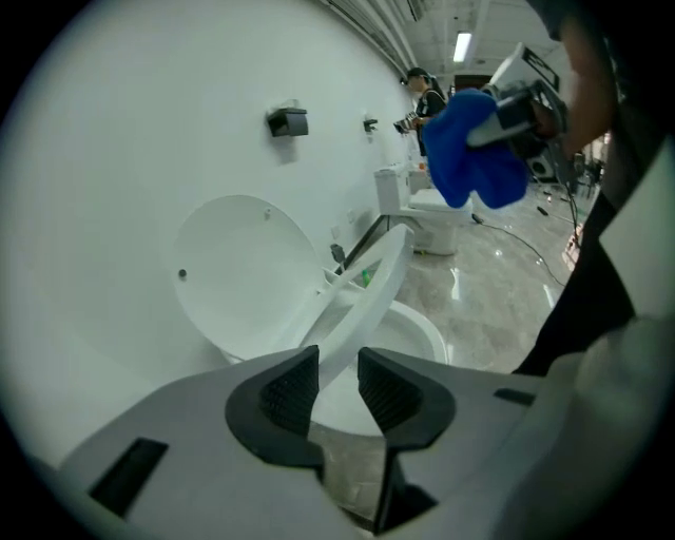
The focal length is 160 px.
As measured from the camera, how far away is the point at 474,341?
0.570m

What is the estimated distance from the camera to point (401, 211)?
3.431ft

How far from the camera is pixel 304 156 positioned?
0.748 metres

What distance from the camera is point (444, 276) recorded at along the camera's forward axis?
0.909m

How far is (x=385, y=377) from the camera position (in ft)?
0.227

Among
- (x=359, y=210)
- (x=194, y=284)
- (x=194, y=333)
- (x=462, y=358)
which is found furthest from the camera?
(x=359, y=210)

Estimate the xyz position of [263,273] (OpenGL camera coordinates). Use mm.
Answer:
(-193, -9, -393)

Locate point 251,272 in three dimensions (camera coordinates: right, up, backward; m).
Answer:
(-0.214, -0.006, -0.370)

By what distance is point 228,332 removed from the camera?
30.6cm

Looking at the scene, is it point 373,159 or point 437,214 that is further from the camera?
point 373,159

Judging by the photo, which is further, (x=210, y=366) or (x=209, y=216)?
(x=210, y=366)

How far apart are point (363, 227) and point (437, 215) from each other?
0.681 meters

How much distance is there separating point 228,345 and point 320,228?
2.632ft

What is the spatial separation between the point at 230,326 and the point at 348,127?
147.8 cm

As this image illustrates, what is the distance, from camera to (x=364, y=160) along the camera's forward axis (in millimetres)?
1284

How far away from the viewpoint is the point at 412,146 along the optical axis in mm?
2572

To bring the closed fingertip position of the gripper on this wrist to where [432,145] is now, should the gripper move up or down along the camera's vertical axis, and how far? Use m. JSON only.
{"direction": "up", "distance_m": 0.157}

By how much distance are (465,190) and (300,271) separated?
43.5 centimetres

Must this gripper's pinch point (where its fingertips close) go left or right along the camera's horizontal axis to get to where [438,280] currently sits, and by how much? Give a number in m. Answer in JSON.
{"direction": "right", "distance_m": 0.631}

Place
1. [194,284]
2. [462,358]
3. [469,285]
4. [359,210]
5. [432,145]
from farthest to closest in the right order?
1. [359,210]
2. [469,285]
3. [462,358]
4. [194,284]
5. [432,145]

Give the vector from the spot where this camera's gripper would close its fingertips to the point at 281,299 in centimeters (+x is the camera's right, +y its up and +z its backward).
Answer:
(-16.6, -2.8, -32.0)

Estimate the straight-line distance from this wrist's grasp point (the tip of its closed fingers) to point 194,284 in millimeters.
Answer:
335

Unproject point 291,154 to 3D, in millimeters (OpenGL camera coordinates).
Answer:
(-230, 584, -684)

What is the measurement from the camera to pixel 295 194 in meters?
0.763

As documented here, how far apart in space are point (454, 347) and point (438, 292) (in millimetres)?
343

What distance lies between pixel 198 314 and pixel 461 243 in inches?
60.40
